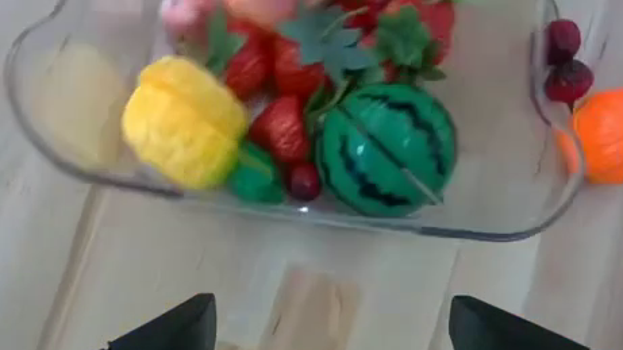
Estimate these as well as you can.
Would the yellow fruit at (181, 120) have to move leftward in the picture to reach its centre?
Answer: No
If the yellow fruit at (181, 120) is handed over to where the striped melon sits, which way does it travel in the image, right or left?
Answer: Right
